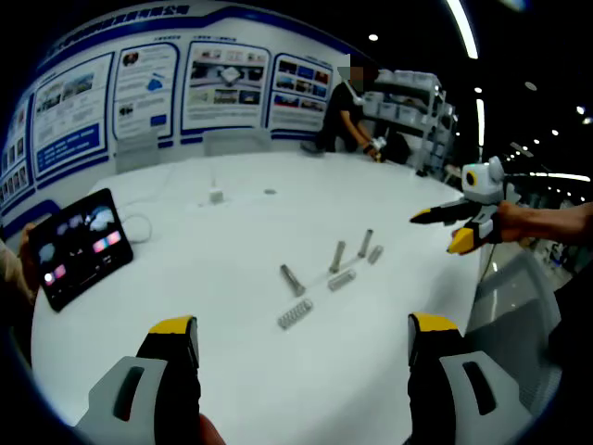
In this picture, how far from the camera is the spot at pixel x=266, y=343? 19.9 cm.
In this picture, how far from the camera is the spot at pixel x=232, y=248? 33.9 cm.
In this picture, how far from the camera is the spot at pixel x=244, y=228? 39.8 cm.
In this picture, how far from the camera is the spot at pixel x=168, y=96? 127.5 cm.
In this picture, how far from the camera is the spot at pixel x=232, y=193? 54.4 cm.
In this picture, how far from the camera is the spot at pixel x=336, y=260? 30.7 cm.
